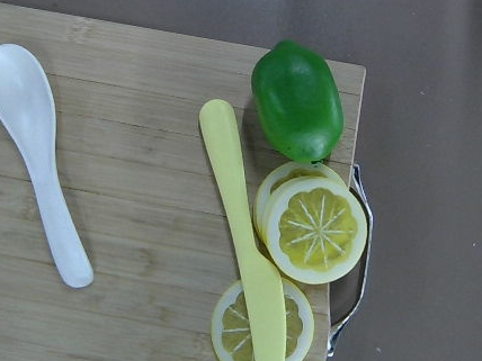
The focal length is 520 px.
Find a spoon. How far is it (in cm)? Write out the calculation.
Pixel: (18, 90)
Edges: (0, 45), (93, 275)
Span in the image = sqrt((93 - 0)**2 + (275 - 45)**2) = 248 px
Actual span ~ 14.9 cm
Depth = focal length * actual span / span in the image = 520 * 14.9 / 248 = 31.2 cm
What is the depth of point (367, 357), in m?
0.313
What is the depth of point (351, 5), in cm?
36.0
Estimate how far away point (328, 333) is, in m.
0.303
